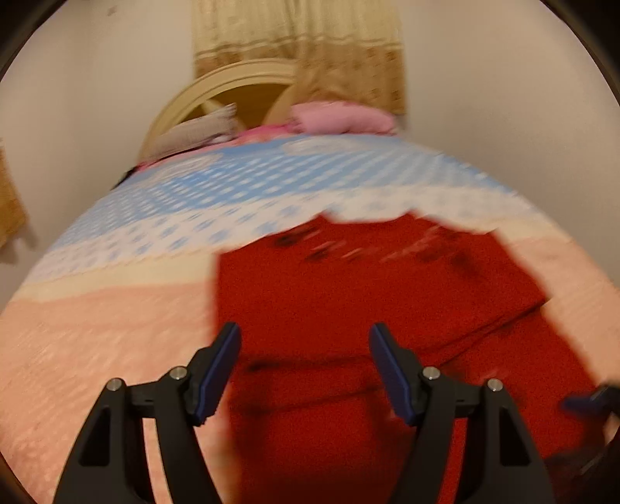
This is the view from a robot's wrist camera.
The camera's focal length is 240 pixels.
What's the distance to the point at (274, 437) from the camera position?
~13.2 cm
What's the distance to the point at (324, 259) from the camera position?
~28.6 cm
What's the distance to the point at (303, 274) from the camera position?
~26.8 cm
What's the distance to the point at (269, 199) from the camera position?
~45.3 cm
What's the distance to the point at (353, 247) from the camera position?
~30.1 cm
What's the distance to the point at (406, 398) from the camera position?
~6.3 cm
